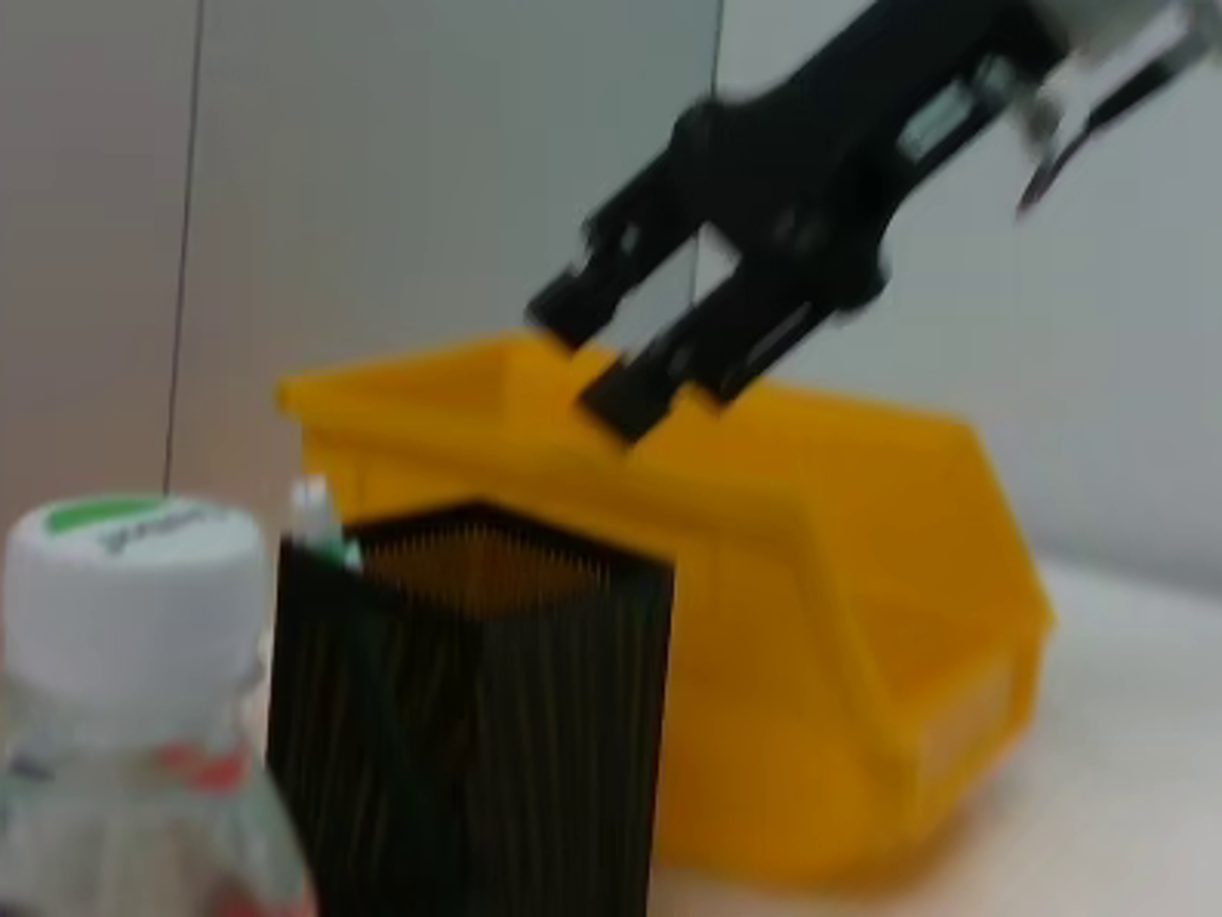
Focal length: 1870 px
1. How far are the yellow trash can at pixel (814, 656) and the pen holder at pixel (463, 684) from each other?
Options: 12.8 cm | 27.3 cm
12.8 cm
2. Before I do anything, I need to know how wide the bottle cap at pixel (136, 595) is.
Options: 6.0 cm | 11.7 cm | 3.1 cm | 1.6 cm
3.1 cm
3. Please tell me whether the yellow trash can at pixel (814, 656) or the bottle cap at pixel (136, 595) is farther from the camera.
Options: the yellow trash can | the bottle cap
the yellow trash can
